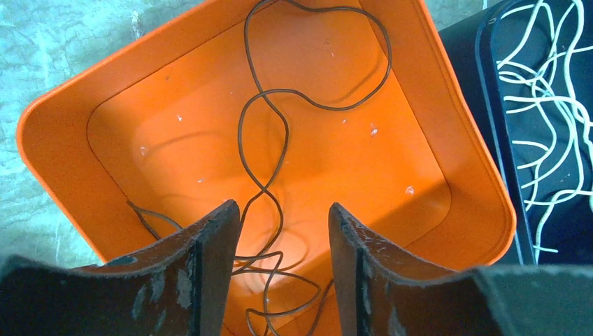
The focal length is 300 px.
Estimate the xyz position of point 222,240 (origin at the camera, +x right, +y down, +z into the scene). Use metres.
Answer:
(-0.027, 0.026, 0.110)

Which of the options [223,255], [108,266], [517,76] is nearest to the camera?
[108,266]

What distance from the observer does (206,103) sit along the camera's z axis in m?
0.18

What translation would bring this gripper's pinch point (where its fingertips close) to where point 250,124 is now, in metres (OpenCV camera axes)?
(-0.022, -0.046, 0.037)

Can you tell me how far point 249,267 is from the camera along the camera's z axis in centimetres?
20.3

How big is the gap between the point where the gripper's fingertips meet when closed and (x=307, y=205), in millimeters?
54

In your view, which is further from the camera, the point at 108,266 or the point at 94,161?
the point at 94,161

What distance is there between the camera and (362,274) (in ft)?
0.24

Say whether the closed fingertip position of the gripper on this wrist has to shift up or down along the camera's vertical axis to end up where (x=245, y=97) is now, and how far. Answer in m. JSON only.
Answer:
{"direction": "up", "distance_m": 0.061}

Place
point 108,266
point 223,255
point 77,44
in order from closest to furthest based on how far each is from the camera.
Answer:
point 108,266 → point 223,255 → point 77,44

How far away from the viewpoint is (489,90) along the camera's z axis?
0.496ft

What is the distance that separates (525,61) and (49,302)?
26.9 centimetres

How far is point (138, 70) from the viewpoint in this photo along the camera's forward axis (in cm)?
15.1

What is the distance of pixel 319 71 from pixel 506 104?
134 mm

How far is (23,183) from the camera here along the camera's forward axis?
0.17 meters

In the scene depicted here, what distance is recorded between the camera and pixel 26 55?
0.540 ft

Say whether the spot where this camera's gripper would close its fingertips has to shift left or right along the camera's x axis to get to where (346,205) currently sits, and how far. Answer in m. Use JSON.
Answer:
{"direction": "right", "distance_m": 0.040}

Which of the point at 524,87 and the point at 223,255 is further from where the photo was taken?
the point at 524,87

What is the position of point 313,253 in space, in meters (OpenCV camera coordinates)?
(0.012, 0.057, 0.207)

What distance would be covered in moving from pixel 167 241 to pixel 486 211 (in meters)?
0.18

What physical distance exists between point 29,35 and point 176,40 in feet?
0.30

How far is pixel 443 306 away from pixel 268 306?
189 mm

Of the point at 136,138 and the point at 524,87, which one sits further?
the point at 524,87

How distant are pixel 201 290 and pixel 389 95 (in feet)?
0.54

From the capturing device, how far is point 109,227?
146 mm

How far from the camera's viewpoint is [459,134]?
0.16 meters

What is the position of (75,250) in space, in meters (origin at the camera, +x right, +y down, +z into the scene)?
(-0.136, 0.050, 0.185)
